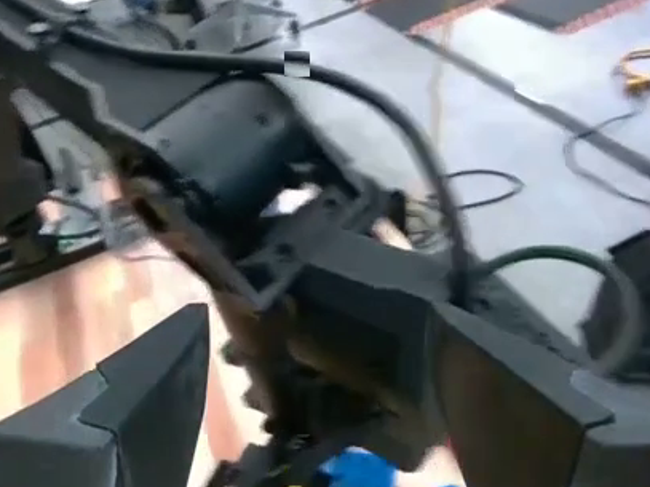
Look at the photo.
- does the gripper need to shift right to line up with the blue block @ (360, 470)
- Yes
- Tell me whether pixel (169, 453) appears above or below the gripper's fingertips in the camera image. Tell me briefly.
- Pixel (169, 453) appears below the gripper's fingertips in the camera image.
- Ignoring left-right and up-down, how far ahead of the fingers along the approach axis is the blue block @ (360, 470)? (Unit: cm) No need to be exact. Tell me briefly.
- Close to 21 centimetres.
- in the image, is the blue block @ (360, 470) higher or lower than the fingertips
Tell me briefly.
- In the image, the blue block @ (360, 470) appears lower than the fingertips.
